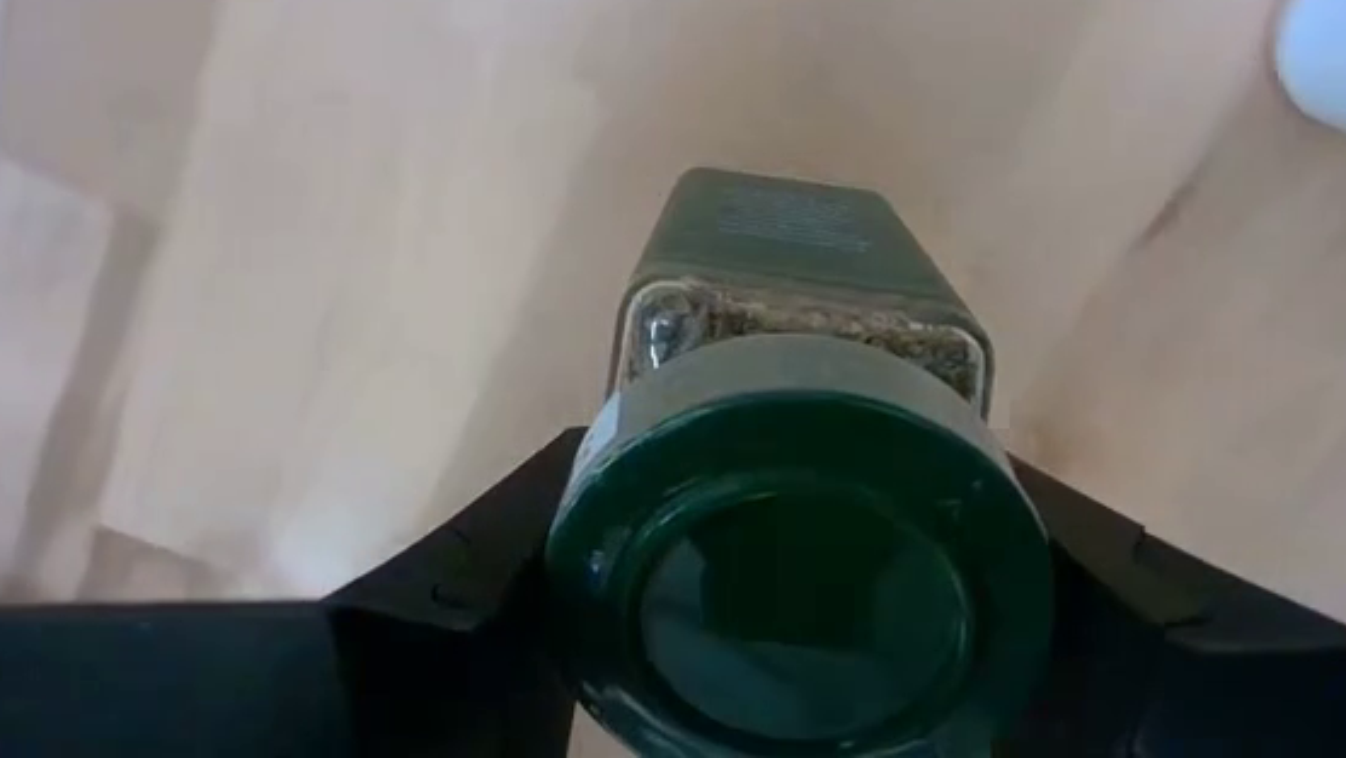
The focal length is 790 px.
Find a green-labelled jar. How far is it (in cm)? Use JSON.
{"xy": [802, 587], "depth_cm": 7.1}
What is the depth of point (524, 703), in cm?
7.3
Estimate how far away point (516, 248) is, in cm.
21.2
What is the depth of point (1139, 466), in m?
0.236
